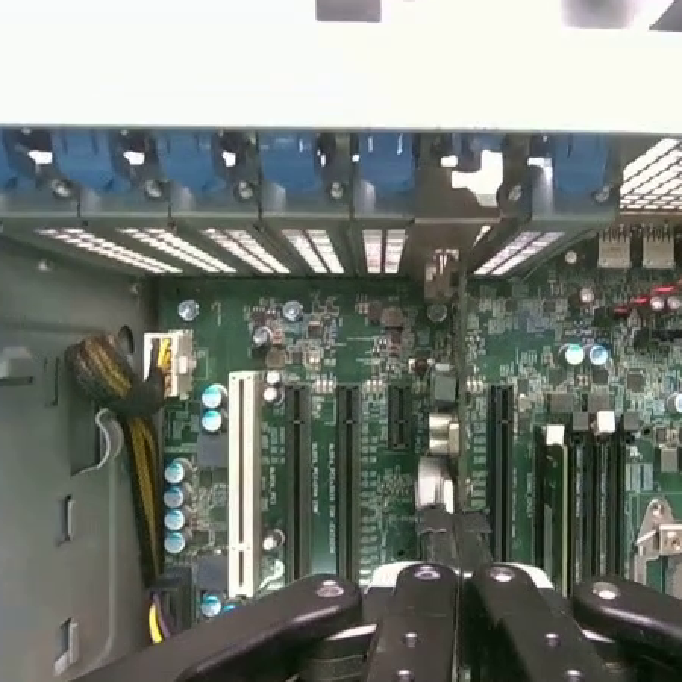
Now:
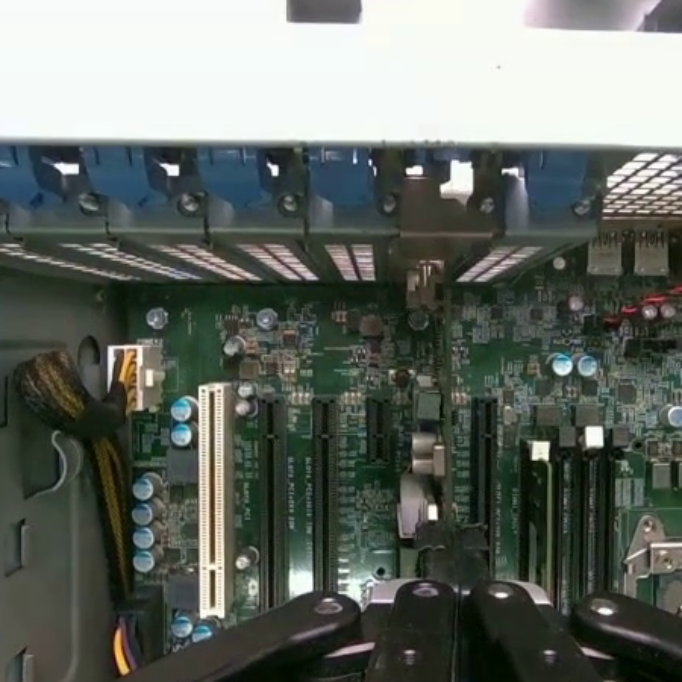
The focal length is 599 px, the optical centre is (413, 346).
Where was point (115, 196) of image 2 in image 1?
[181, 181]
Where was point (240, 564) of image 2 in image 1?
[266, 545]
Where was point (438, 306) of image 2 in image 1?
[454, 293]
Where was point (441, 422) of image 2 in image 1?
[457, 402]
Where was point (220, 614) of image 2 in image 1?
[248, 593]
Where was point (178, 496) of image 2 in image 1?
[207, 480]
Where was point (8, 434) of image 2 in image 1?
[57, 412]
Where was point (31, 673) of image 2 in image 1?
[76, 641]
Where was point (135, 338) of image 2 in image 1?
[167, 329]
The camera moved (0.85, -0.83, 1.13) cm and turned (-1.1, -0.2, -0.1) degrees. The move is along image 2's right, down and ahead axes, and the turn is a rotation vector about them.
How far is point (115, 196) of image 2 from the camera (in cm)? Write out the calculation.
Same point in image 1: (181, 181)
Lens distortion: small
Corrected for the turn = (181, 181) rotated by (1.1, 0.2, 0.1) degrees = (182, 168)
Shift in x = 182 − 115 = 67 px
Pixels from centre = 182 − 413 = -231 px
Depth = (focal length × move right − pixels from centre × move ahead) ÷ shift = (599 × 0.85 − (-231) × 1.13) ÷ 67 = (509.15 − (-261.03)) ÷ 67 = 770.18 ÷ 67 = 11.5 cm
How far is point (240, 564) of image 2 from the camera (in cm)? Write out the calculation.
Same point in image 1: (266, 545)
Lens distortion: small
Corrected for the turn = (266, 545) rotated by (1.1, 0.2, 0.1) degrees = (269, 532)
Shift in y = 532 − 564 = -32 px
Pixels from centre = 532 − 346 = 186 px
Depth = (focal length × move down − pixels from centre × move ahead) ÷ shift = (599 × (-0.83) − 186 × 1.13) ÷ (-32) = (-497.17 − 210.18) ÷ (-32) = -707.35 ÷ (-32) = 22.1 cm
